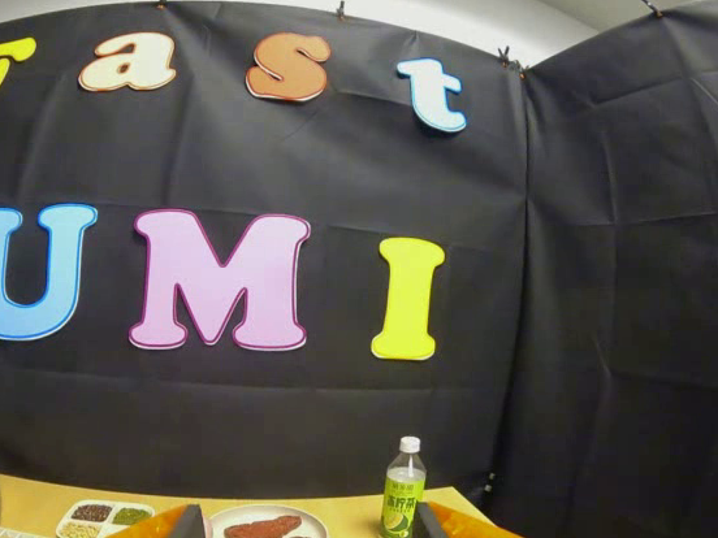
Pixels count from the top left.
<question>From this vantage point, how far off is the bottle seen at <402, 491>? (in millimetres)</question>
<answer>approximately 537mm</answer>
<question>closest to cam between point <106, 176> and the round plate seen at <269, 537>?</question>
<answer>the round plate seen at <269, 537></answer>
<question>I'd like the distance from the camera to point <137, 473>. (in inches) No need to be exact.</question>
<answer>approximately 26in</answer>
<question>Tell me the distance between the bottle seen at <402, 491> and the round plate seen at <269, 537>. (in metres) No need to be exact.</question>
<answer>approximately 0.23m</answer>
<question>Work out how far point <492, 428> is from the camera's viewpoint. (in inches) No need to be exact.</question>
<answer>approximately 40in</answer>
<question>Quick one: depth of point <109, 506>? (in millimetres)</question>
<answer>approximately 535mm</answer>
